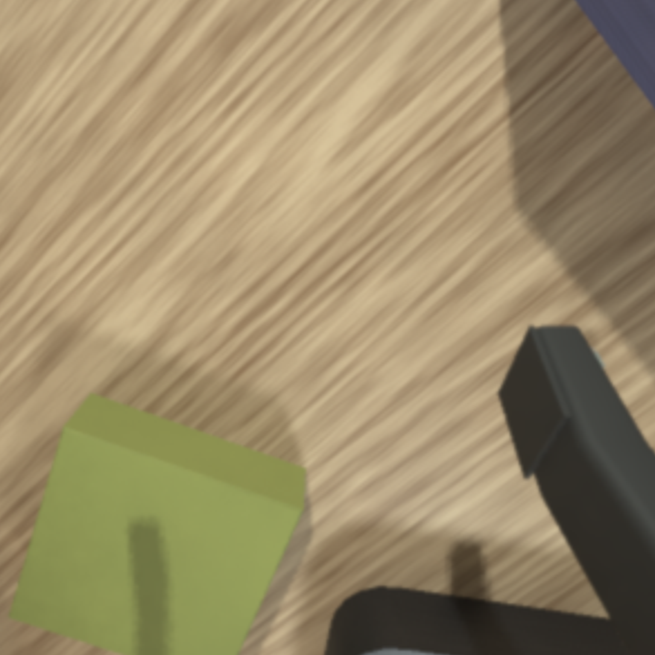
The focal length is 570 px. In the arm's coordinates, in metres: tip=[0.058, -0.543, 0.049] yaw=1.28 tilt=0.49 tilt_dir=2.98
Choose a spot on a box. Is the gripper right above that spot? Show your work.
Box: pixel (157, 539)
Going straight down, the gripper lands at: (281, 235)
Error right in the image ≈ -0.038 m
Error up in the image ≈ -0.098 m
Image right, in the arm's axes = (cos(yaw), sin(yaw)) = (cos(1.28), sin(1.28)) = (0.287, 0.958)
Image up, in the arm's axes = (-sin(yaw), cos(yaw)) = (-0.958, 0.287)
Move = error right · image right + error up · image up = -0.038 · (0.287, 0.958) + (-0.098) · (-0.958, 0.287) = (0.083, -0.065) m
Target = tip + move = (0.058, -0.543) + (0.083, -0.065) = (0.141, -0.608) m
Distance to move = √(0.083² + (-0.065)²) = 0.105 m
Lined up (within 0.02 m)? 0.105 ≥ 0.02, so no
